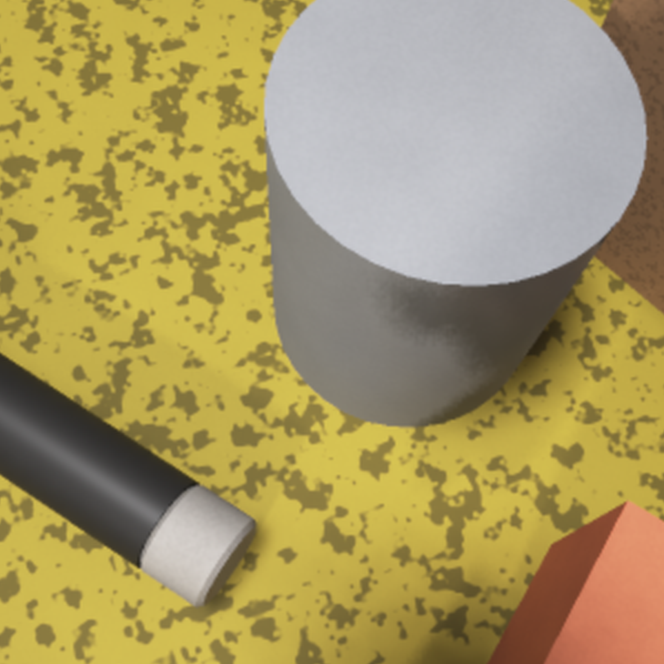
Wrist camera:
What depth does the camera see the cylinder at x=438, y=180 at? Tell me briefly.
Looks like 12 cm.
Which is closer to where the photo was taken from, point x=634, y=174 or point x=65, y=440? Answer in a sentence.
Point x=634, y=174 is closest.
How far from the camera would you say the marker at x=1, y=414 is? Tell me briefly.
16 cm or so.
